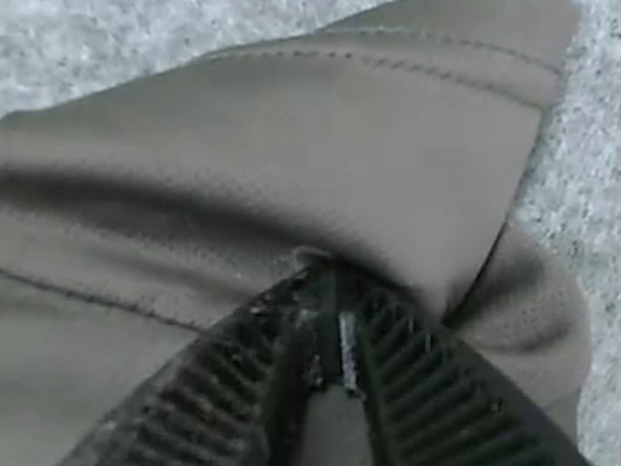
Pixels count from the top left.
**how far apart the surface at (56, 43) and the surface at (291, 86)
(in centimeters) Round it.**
roughly 4 centimeters

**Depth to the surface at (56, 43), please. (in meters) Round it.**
roughly 0.13 meters

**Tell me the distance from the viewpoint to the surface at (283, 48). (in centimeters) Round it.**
roughly 13 centimeters

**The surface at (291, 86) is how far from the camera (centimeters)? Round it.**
roughly 13 centimeters

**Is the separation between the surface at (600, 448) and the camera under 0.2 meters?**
yes

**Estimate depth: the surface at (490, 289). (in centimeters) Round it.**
roughly 14 centimeters

